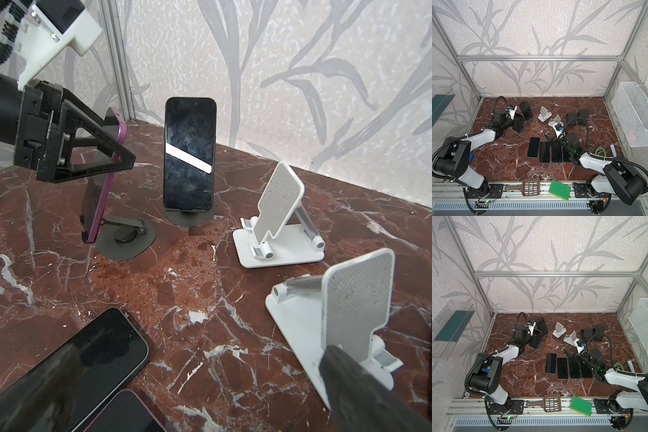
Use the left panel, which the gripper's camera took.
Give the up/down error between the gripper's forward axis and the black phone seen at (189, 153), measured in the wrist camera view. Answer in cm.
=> Up: 1.0 centimeters
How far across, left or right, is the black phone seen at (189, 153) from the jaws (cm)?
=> Left: 1.6 centimeters
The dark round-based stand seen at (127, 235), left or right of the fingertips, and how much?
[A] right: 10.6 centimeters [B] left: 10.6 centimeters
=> [B]
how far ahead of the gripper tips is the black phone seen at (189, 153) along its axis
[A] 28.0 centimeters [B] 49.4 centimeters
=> [A]
